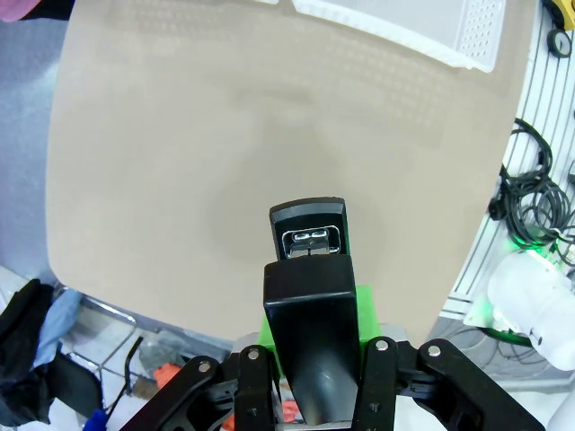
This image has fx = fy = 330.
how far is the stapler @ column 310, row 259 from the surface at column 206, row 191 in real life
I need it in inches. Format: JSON {"answer_in": 11.8}
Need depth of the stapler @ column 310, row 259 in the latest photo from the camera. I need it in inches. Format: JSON {"answer_in": 3.9}
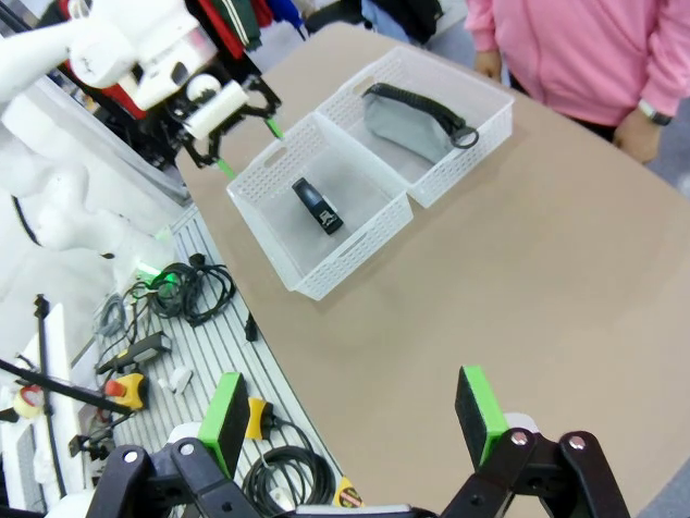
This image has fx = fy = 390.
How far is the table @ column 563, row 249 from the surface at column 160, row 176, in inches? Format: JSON {"answer_in": 97.1}
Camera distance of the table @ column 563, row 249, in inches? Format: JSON {"answer_in": 18.1}
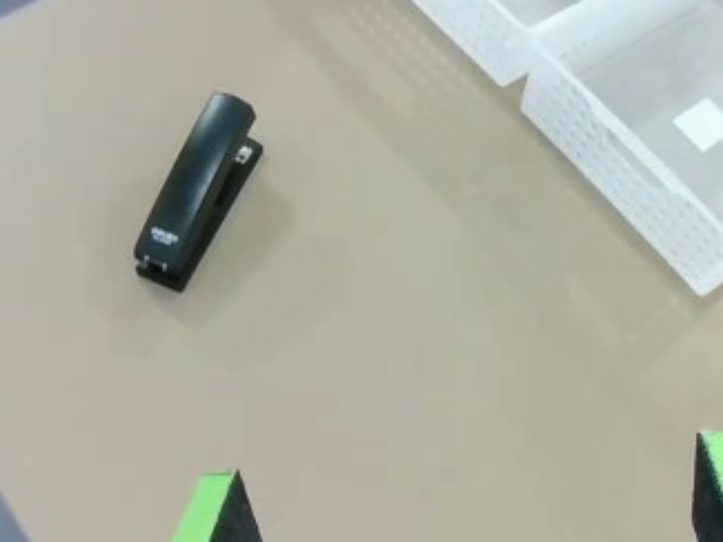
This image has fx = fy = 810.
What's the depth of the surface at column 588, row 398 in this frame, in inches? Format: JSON {"answer_in": 19.0}
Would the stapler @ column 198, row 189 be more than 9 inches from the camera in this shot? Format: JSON {"answer": true}
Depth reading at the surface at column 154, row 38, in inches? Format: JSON {"answer_in": 22.7}
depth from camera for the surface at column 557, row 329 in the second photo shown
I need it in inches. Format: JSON {"answer_in": 16.6}
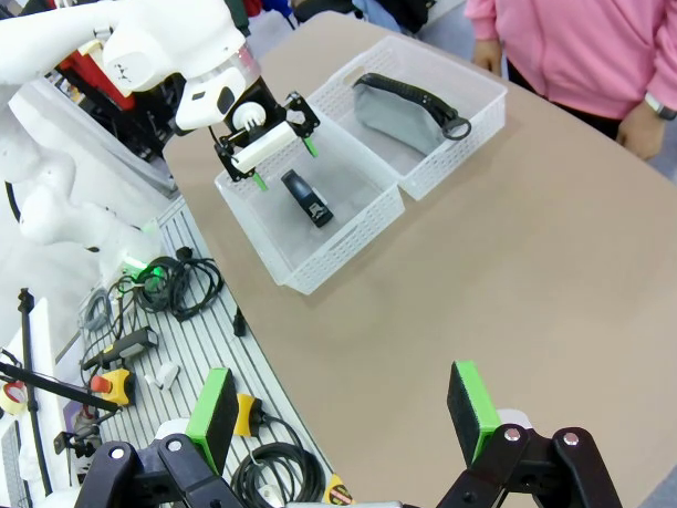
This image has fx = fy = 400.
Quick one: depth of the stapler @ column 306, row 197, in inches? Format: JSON {"answer_in": 24.8}
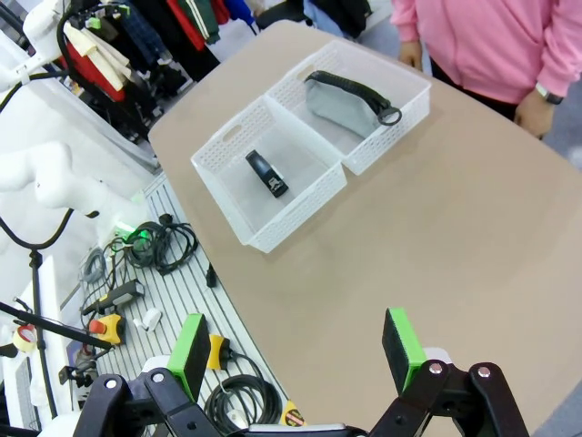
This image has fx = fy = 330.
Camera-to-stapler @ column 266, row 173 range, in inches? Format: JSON {"answer_in": 24.7}
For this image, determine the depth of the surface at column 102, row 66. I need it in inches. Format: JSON {"answer_in": 62.4}
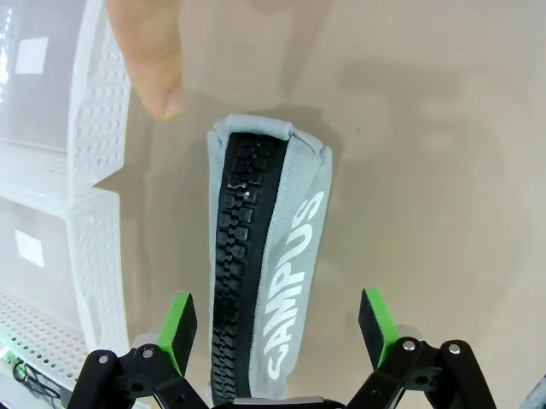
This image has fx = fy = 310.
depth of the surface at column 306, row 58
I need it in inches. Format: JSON {"answer_in": 7.1}
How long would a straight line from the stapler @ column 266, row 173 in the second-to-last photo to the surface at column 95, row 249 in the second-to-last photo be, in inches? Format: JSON {"answer_in": 31.9}
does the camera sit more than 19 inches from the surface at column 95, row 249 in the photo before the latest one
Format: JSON {"answer": true}
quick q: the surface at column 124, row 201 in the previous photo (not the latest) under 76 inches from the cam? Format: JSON {"answer": true}
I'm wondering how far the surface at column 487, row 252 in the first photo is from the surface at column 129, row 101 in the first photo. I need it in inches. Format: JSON {"answer_in": 25.1}
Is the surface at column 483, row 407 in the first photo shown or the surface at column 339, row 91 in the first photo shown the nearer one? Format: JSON {"answer": "surface at column 483, row 407 in the first photo shown"}
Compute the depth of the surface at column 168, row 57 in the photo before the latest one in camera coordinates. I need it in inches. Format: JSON {"answer_in": 69.0}
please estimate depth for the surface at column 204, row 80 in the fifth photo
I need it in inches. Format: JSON {"answer_in": 38.9}
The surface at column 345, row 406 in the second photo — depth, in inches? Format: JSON {"answer_in": 19.5}
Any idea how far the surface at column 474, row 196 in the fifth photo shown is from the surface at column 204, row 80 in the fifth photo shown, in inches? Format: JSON {"answer_in": 34.8}
